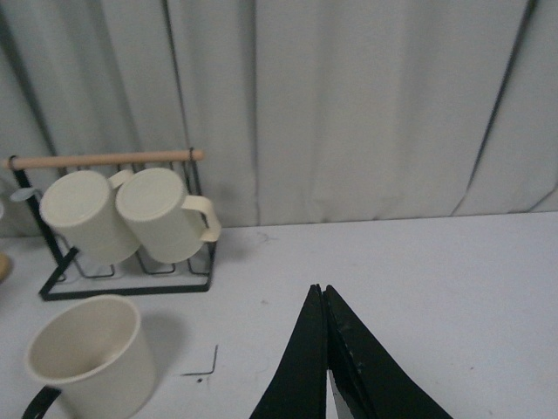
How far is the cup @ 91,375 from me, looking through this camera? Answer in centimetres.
26.9 centimetres
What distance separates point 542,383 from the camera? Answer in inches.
13.8 inches
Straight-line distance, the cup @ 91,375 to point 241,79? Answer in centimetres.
35.7 centimetres
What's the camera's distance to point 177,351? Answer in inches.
15.4 inches
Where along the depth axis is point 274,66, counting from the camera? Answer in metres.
0.427 metres
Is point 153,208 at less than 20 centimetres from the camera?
no
